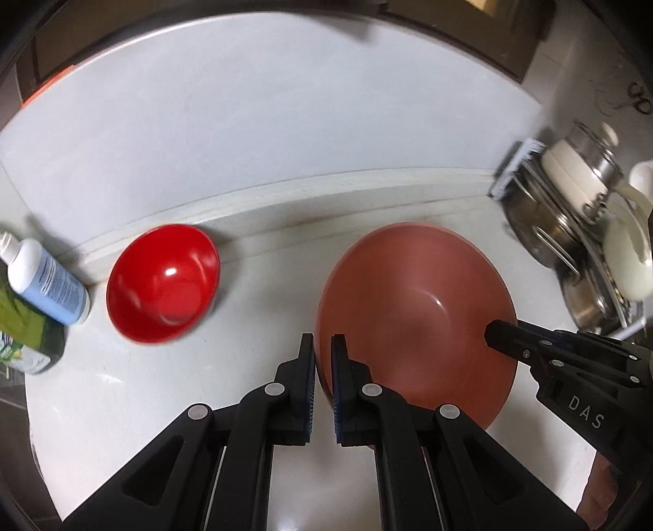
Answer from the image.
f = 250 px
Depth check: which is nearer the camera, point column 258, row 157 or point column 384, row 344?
point column 384, row 344
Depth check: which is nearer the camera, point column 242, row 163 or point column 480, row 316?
point column 480, row 316
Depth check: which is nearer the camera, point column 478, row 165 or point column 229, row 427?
point column 229, row 427
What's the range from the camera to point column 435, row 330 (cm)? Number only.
14.6
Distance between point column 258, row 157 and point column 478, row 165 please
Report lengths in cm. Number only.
36.1
